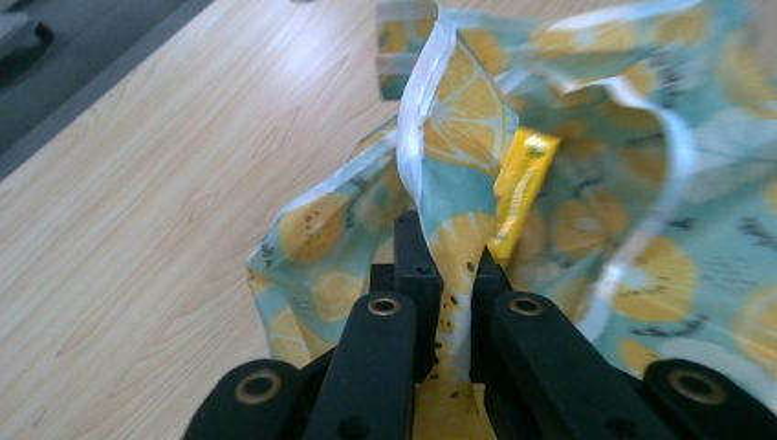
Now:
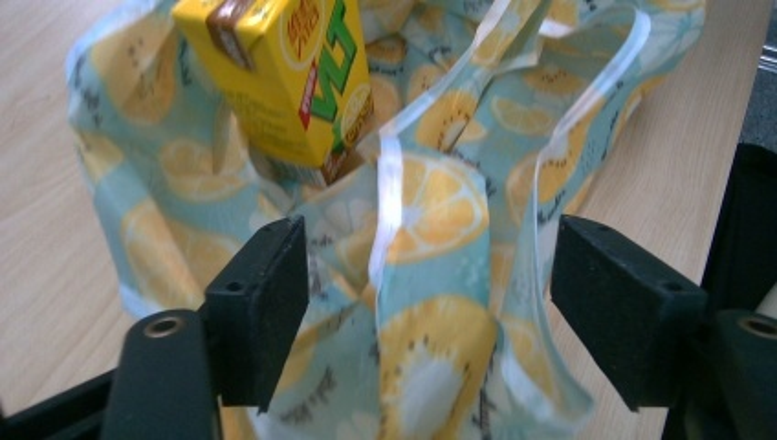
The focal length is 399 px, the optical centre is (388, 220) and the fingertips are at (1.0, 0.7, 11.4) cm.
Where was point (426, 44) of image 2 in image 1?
[572, 177]
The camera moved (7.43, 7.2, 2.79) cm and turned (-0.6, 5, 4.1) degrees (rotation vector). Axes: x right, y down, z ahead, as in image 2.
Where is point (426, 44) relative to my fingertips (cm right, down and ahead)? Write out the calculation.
Match in image 1: (572, 177)
Lens distortion: small
With the camera's turn undone = (572, 177) rotated by (0.6, -5, -4.1) degrees = (528, 163)
Disparity in y = 163 − 44 = 119 px
Pixels from centre = 163 − 220 = -57 px
Depth = (focal length × move down − pixels from centre × move ahead) ÷ disparity = (399 × 7.2 − (-57) × 2.79) ÷ 119 = (2872.8 − (-159.03)) ÷ 119 = 3031.83 ÷ 119 = 25.5 cm
Right of the camera = (x − centre x) × depth ÷ focal length = (426 − 388) × 25.5 ÷ 399 = 2.4 cm
Down from the camera = (y − centre y) × depth ÷ focal length = (44 − 220) × 25.5 ÷ 399 = -11.2 cm
From the fingertips = (right, down, depth) − fingertips = (2.4, -11.2, 25.5) − (1.0, 0.7, 11.4) = (1.4, -11.9, 14.1) cm
If I closed now, would that point be between the fingertips? no
